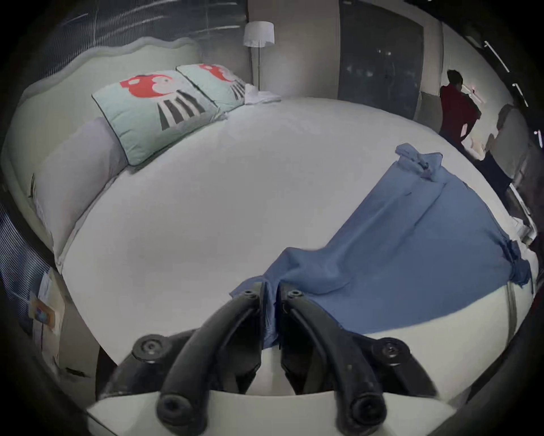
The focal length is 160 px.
When you look at this photo, can you tell me which of the two, the point at [391, 156] or the point at [347, 111], is positioned farther away from the camera that took it? The point at [347, 111].
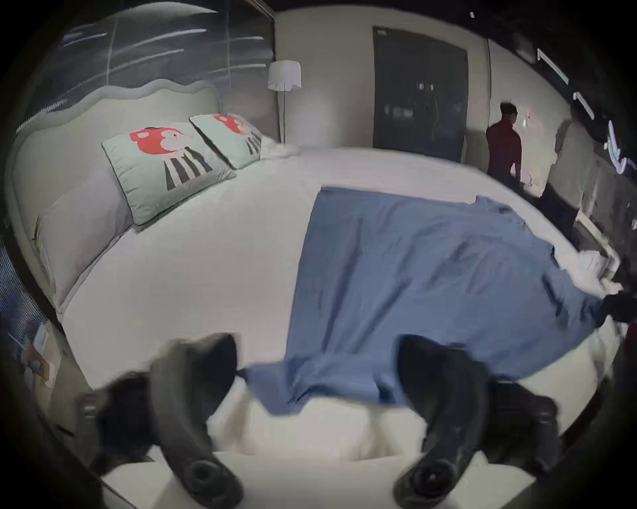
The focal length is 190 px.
When you look at this photo, can you tell me which of the two, the point at [160, 235] or the point at [287, 141], is positioned farther away from the camera that took it? The point at [287, 141].
